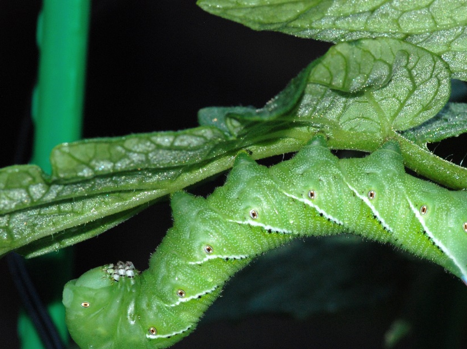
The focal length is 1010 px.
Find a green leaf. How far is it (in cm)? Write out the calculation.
Pixel: (351, 93)
Endpoints: (201, 122), (448, 74)
Apparent span = √((448 - 201)² + (122 - 74)²) = 252 px
Actual span ≈ 3.7 cm
Distance from the camera = focal length × actual span / apparent span = 1010 × 3.7 / 252 = 14.8 cm
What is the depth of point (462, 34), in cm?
15.2
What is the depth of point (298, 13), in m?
0.144
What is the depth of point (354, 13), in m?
0.147
